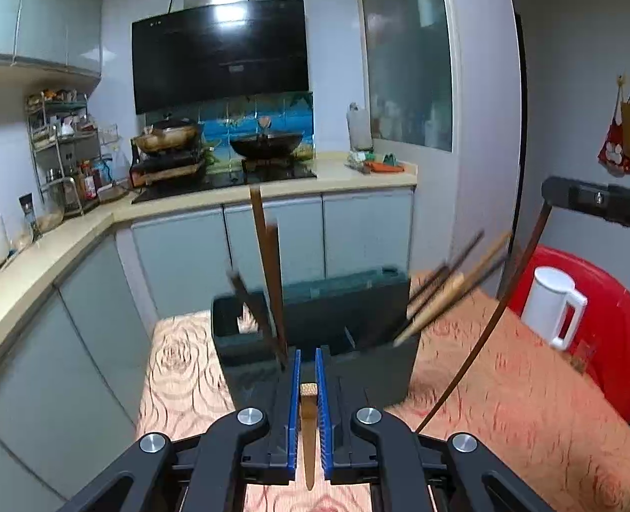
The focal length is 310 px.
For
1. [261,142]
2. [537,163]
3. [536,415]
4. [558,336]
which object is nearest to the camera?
[536,415]

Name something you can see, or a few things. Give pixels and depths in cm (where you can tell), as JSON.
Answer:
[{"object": "rose-patterned counter", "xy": [530, 400], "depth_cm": 32.1}, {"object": "dark grey utensil holder", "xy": [354, 315], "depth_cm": 32.2}, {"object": "pale wooden chopstick", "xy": [308, 443]}]

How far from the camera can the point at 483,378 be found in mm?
375

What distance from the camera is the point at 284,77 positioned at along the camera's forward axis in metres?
1.30

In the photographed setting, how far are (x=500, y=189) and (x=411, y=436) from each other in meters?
1.14

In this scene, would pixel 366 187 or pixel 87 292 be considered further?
pixel 366 187

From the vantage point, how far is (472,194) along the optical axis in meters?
0.94

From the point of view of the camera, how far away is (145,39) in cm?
104.1

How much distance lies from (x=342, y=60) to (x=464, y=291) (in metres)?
1.57

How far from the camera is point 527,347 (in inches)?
16.46

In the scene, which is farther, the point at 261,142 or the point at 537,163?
the point at 537,163

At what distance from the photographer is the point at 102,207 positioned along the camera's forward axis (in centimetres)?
111.0

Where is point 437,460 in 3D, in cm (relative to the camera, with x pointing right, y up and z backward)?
(3.3, -5.2, -6.2)

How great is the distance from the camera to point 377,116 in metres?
1.47

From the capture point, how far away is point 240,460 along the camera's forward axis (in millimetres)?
61

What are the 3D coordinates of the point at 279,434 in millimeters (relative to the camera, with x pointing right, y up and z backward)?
(-9, -47, -71)

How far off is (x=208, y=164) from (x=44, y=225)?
34.79 inches

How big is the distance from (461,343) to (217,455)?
480 mm
